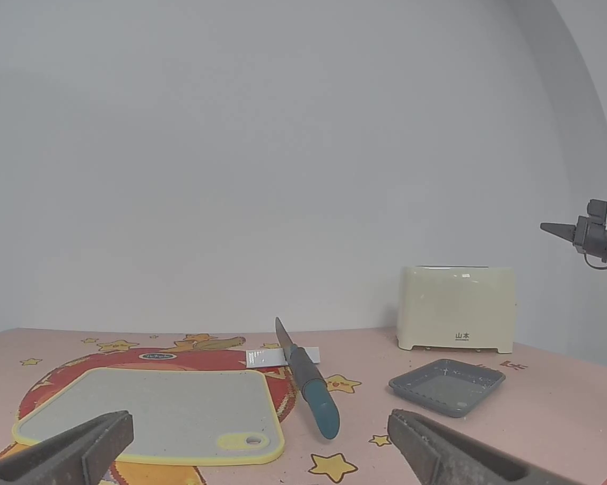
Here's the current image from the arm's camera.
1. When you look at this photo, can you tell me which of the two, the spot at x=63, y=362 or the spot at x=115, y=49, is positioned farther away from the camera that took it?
the spot at x=115, y=49
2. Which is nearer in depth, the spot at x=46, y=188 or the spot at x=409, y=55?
the spot at x=46, y=188
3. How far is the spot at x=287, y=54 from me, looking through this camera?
28.2 inches
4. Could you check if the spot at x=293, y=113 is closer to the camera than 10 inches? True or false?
false
